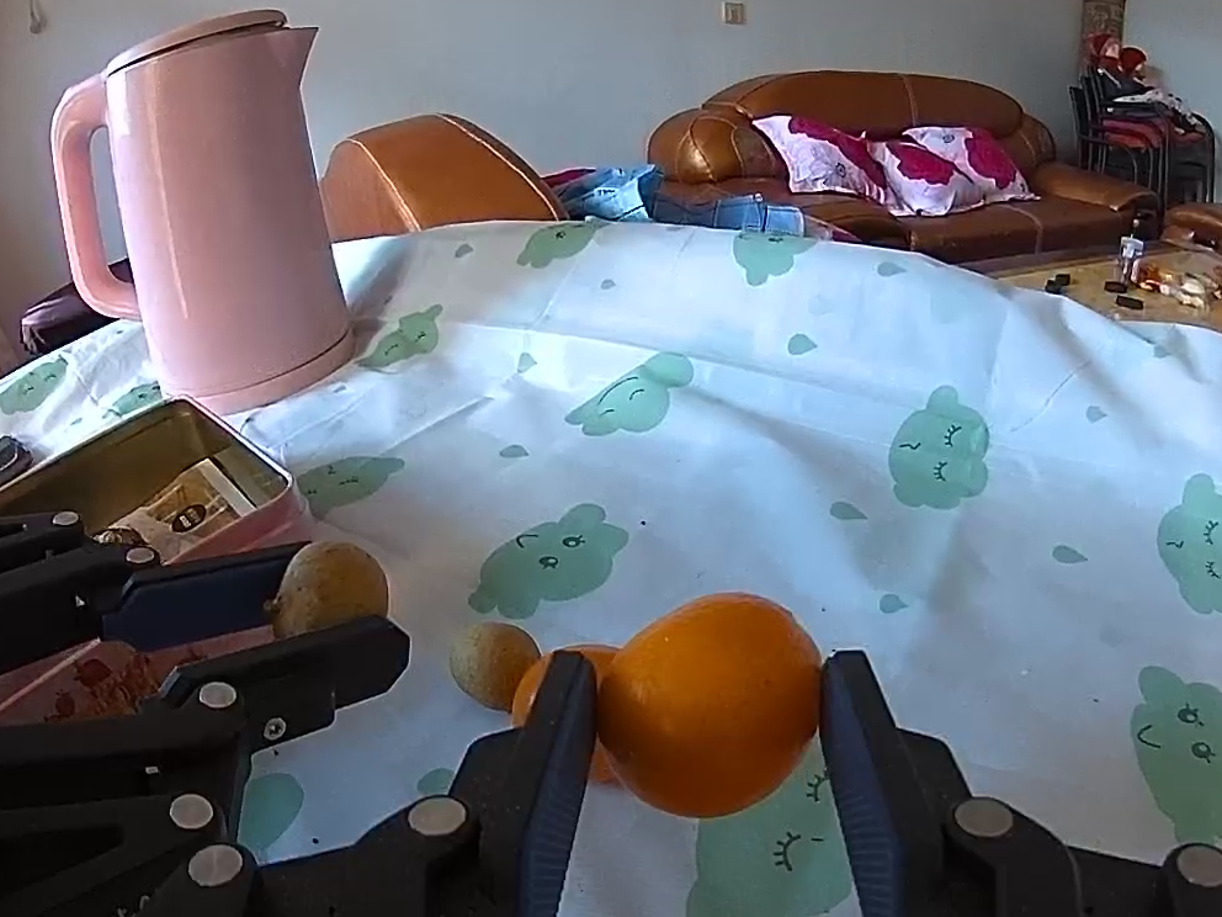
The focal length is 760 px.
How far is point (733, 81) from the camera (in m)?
2.676
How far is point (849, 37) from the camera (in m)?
2.819
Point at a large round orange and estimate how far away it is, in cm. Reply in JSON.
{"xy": [710, 701], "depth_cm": 10.9}
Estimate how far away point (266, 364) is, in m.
0.383
